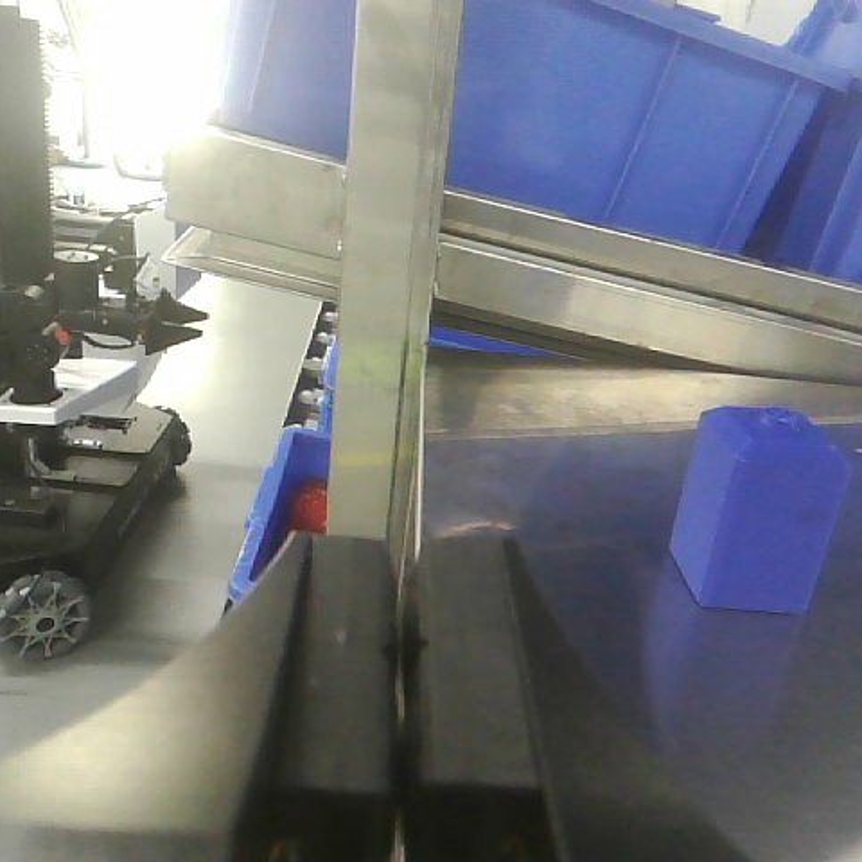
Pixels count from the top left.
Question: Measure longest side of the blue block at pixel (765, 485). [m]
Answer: Approx. 0.081m.

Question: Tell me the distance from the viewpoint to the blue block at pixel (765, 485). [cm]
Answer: Approx. 33.6cm.

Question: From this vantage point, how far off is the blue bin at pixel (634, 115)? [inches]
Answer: Approx. 26.0in.

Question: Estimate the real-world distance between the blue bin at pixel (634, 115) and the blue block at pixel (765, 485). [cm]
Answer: Approx. 40.5cm.

